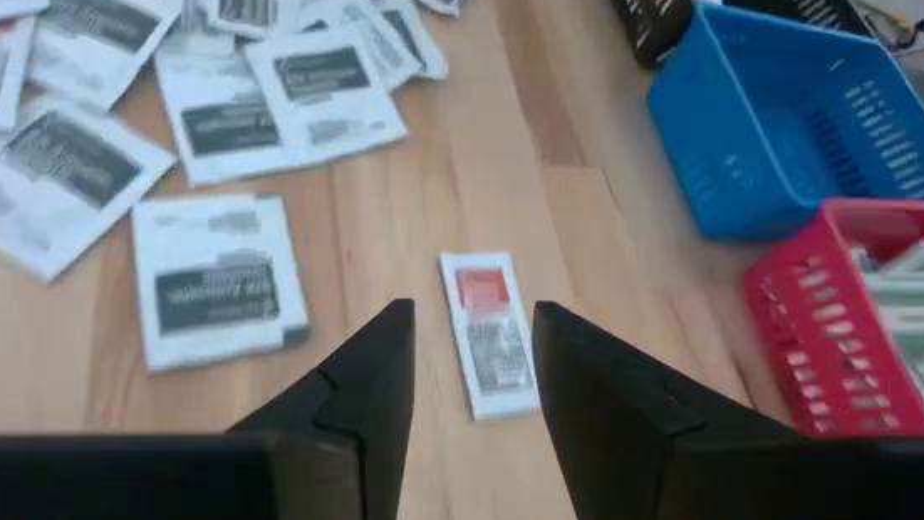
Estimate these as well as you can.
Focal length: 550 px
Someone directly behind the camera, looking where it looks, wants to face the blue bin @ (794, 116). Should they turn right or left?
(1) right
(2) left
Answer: 1
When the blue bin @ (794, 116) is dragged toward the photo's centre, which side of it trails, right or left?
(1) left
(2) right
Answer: 2
